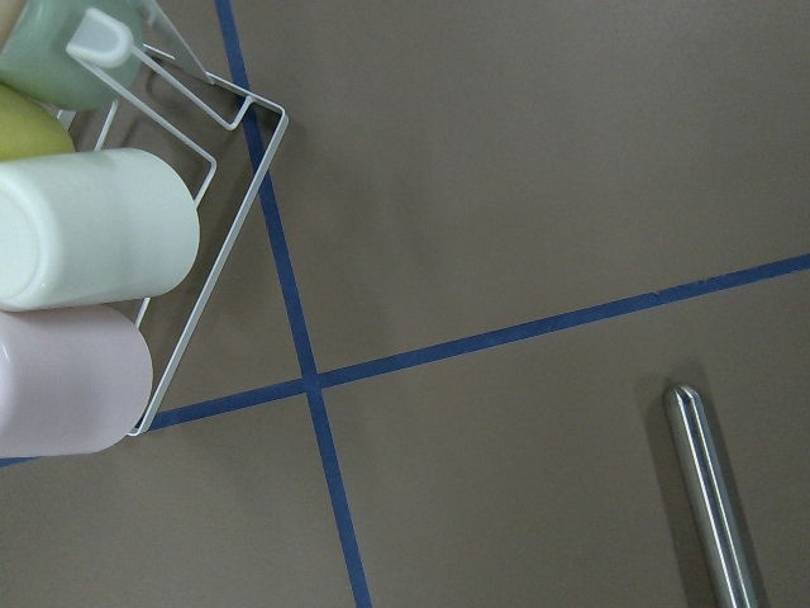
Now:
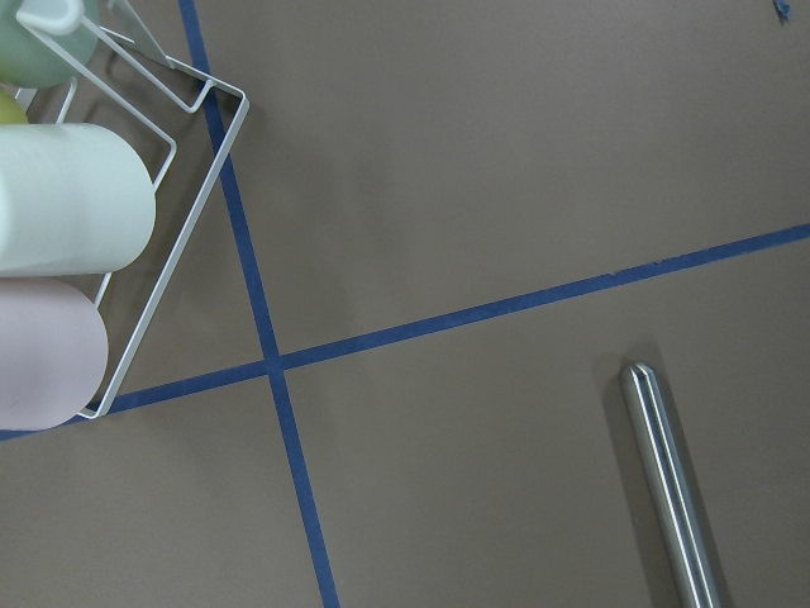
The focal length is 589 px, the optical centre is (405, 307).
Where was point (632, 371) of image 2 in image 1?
[676, 393]
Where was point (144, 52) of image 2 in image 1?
[184, 68]
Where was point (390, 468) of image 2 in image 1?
[428, 488]
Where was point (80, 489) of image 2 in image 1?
[121, 505]
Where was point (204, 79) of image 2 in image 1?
[244, 95]
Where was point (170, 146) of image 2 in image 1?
[210, 164]
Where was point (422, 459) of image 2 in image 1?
[460, 479]
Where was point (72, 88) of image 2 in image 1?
[113, 108]
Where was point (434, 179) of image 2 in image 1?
[474, 195]
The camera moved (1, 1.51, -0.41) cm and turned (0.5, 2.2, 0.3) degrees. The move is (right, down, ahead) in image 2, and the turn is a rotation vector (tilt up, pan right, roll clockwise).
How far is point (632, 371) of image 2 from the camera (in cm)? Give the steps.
Same point in image 1: (676, 393)
Lens distortion: small
Corrected for the turn = (676, 393) rotated by (-0.5, -2.2, -0.3) degrees = (650, 395)
Shift in y = 395 - 371 = 24 px
Pixels from centre = 395 - 307 = 88 px
Depth = (focal length * move down - pixels from centre * move ahead) / shift = (589 * 1.51 - 88 * (-0.41)) / 24 = (889.39 - (-36.08)) / 24 = 925.47 / 24 = 38.6 cm
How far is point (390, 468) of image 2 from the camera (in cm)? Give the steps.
Same point in image 1: (428, 488)
Lens distortion: small
Corrected for the turn = (428, 488) rotated by (-0.5, -2.2, -0.3) degrees = (406, 493)
Shift in y = 493 - 468 = 25 px
Pixels from centre = 493 - 307 = 186 px
Depth = (focal length * move down - pixels from centre * move ahead) / shift = (589 * 1.51 - 186 * (-0.41)) / 25 = (889.39 - (-76.26)) / 25 = 965.65 / 25 = 38.6 cm
